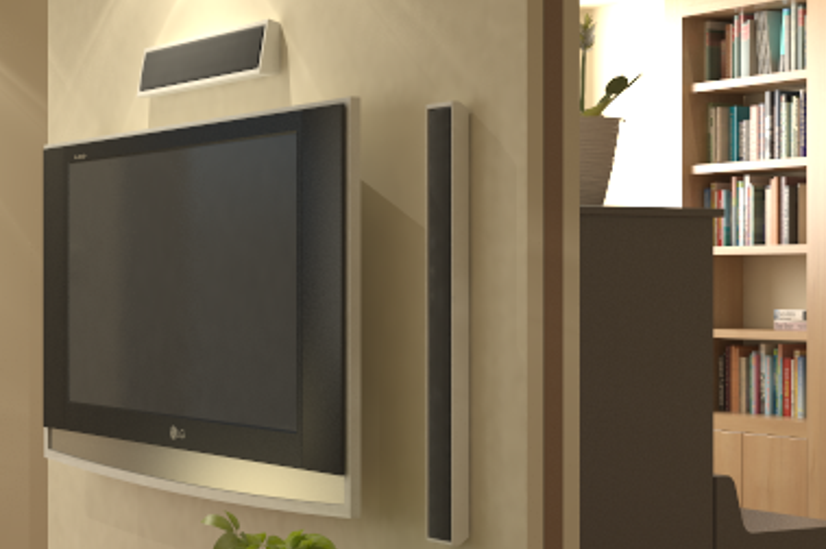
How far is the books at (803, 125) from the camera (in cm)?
678.8
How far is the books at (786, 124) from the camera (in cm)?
690.8
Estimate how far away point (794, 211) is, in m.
6.846
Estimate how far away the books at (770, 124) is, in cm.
693.8
